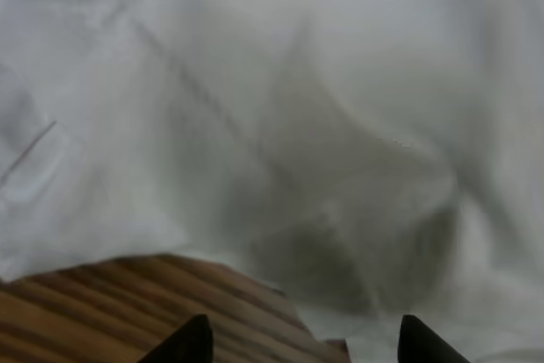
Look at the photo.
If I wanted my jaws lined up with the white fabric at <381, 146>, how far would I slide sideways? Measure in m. Should be 0.020m right.
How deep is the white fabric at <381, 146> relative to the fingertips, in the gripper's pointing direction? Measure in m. 0.027m more.
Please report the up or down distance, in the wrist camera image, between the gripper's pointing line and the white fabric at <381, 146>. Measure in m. Moving 0.040m up aligns it.
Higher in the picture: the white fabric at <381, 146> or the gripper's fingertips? In the picture, the white fabric at <381, 146> appears higher than the gripper's fingertips.
